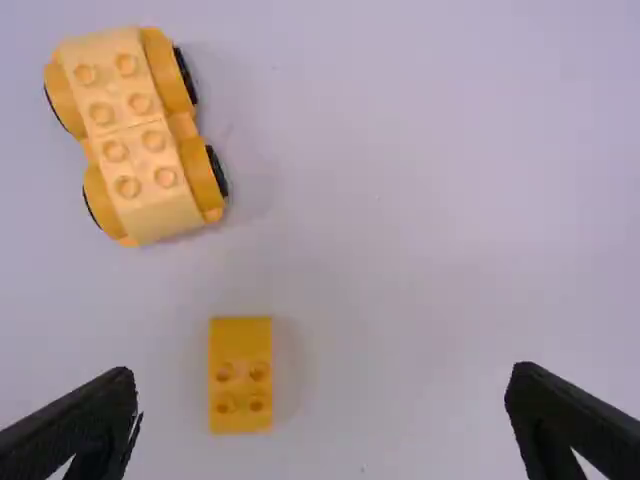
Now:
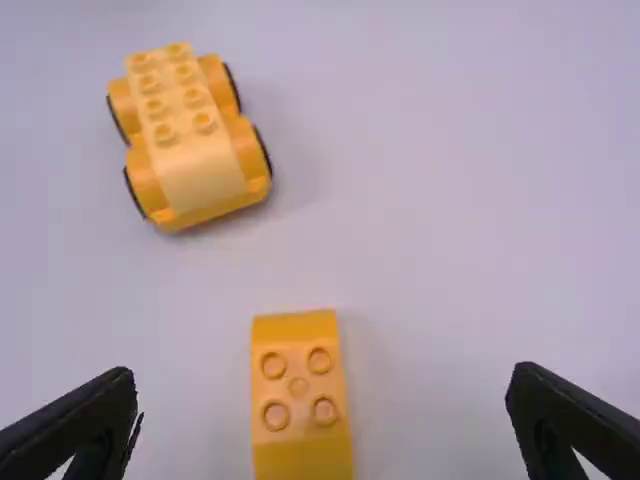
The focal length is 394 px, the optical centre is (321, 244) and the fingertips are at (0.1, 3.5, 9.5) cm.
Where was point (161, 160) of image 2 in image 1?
[117, 194]
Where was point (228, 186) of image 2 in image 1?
[185, 221]
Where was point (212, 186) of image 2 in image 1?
[170, 222]
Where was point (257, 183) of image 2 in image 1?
[213, 214]
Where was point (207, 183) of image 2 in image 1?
[165, 220]
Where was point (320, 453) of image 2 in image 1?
[253, 422]
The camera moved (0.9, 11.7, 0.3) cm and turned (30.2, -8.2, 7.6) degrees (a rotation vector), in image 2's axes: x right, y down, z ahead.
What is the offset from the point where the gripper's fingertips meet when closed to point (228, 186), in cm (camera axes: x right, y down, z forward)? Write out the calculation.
Match in image 1: (185, 221)
Lens distortion: small
With the camera's turn undone = (185, 221) rotated by (-30.2, 8.2, -7.6) degrees = (246, 457)
Parallax in y = 457 - 186 = 271 px
Pixels from centre = 457 - 244 = 213 px
Depth = (focal length * move down - pixels from centre * move ahead) / parallax = (394 * 11.7 - 213 * 0.3) / 271 = (4609.8 - 63.9) / 271 = 4545.9 / 271 = 16.8 cm
Right of the camera = (x - centre x) * depth / focal length = (228 - 321) * 16.8 / 394 = -4.0 cm
Down from the camera = (y - centre y) * depth / focal length = (186 - 244) * 16.8 / 394 = -2.5 cm
From the fingertips = (right, down, depth) - fingertips = (-4.0, -2.5, 16.8) - (0.1, 3.5, 9.5) = (-4.1, -6.0, 7.3) cm
If I closed now, would that point be between the fingertips? no
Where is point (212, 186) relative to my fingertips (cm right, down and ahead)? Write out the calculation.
Match in image 1: (170, 222)
Lens distortion: small
With the camera's turn undone = (170, 222) rotated by (-30.2, 8.2, -7.6) degrees = (231, 460)
Parallax in y = 460 - 186 = 274 px
Pixels from centre = 460 - 244 = 216 px
Depth = (focal length * move down - pixels from centre * move ahead) / parallax = (394 * 11.7 - 216 * 0.3) / 274 = (4609.8 - 64.8) / 274 = 4545 / 274 = 16.6 cm
Right of the camera = (x - centre x) * depth / focal length = (212 - 321) * 16.6 / 394 = -4.6 cm
Down from the camera = (y - centre y) * depth / focal length = (186 - 244) * 16.6 / 394 = -2.4 cm
From the fingertips = (right, down, depth) - fingertips = (-4.6, -2.4, 16.6) - (0.1, 3.5, 9.5) = (-4.7, -5.9, 7.1) cm
If I closed now, would that point be between the fingertips? no
